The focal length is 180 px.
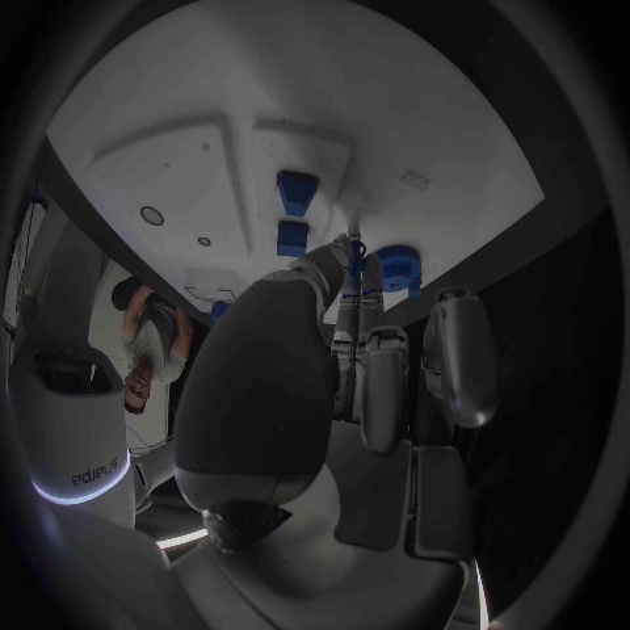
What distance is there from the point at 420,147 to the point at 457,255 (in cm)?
12.5

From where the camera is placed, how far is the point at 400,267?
0.159 m

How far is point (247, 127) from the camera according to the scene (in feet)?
0.225

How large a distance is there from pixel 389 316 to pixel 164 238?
384 millimetres

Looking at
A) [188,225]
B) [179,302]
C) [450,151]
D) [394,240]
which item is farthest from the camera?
[179,302]

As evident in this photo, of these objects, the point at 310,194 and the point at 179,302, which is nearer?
the point at 310,194

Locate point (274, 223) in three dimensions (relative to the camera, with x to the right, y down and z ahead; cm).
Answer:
(-3.2, -5.5, 12.4)

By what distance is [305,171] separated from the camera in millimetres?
87

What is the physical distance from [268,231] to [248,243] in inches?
1.21

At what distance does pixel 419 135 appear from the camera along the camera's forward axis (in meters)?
0.068

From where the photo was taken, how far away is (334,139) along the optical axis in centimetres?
7.4

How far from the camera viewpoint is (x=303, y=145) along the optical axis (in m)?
0.074

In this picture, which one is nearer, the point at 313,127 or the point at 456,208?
the point at 313,127

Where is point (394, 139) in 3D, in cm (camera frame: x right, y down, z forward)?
(4.2, -7.7, 7.3)

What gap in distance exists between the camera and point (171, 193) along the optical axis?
0.282 ft

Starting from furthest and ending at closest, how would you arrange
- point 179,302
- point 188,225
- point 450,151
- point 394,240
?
point 179,302
point 394,240
point 188,225
point 450,151

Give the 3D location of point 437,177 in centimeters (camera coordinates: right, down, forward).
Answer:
(7.8, -7.3, 8.7)

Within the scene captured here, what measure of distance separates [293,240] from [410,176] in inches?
3.42

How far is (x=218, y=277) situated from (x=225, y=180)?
0.434 feet

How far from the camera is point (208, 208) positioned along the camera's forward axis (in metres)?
0.104

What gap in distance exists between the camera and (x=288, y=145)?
73 mm

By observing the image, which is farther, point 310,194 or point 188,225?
point 188,225

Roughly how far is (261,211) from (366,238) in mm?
91
